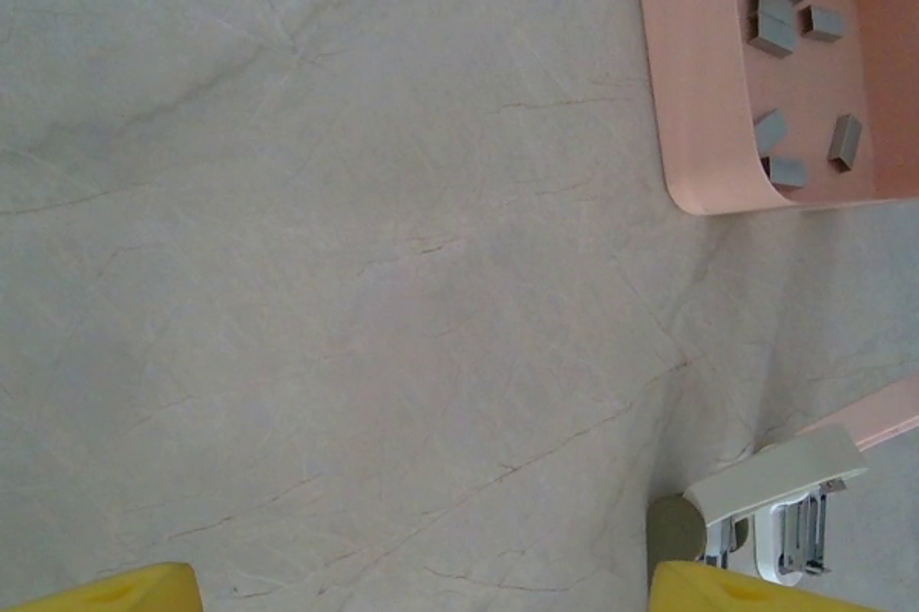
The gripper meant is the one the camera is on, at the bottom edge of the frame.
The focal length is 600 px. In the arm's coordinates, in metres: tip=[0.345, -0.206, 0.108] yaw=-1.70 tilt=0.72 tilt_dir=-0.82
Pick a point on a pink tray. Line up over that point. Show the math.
Pink tray: at (715, 82)
Going straight down, the gripper lands at: (269, 514)
Offset right in the image ≈ 0.147 m
Offset up in the image ≈ 0.146 m
Image right, in the arm's axes = (cos(yaw), sin(yaw)) = (cos(-1.70), sin(-1.70)) = (-0.129, -0.992)
Image up, in the arm's axes = (-sin(yaw), cos(yaw)) = (0.992, -0.129)
Move = offset right × image right + offset up × image up = 0.147 × (-0.129, -0.992) + 0.146 × (0.992, -0.129) = (0.126, -0.165) m
Goal = tip + move = (0.345, -0.206) + (0.126, -0.165) = (0.471, -0.371) m
Distance to move = √(0.126² + (-0.165)²) = 0.208 m
Lined up before moving (within 0.02 m)? 0.208 ≥ 0.02, so no
